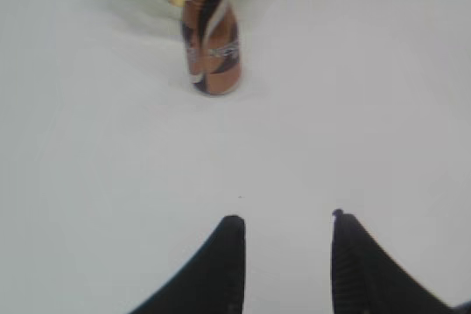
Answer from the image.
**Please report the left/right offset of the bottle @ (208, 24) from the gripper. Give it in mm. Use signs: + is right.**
-71

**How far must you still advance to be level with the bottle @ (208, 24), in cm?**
31.1

